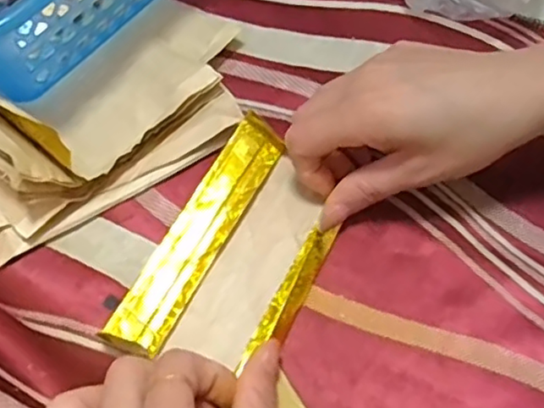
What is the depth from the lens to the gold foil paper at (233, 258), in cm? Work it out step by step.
Edge pixels: (265, 122), (114, 347)
Real size across the view: about 13.3 cm
Size in pixels = sqrt((265 - 114)^2 + (347 - 122)^2) = 271 px
Focal length: about 610 px
Depth = focal length * real size / size in pixels = 610 * 13.3 / 271 = 29.9 cm
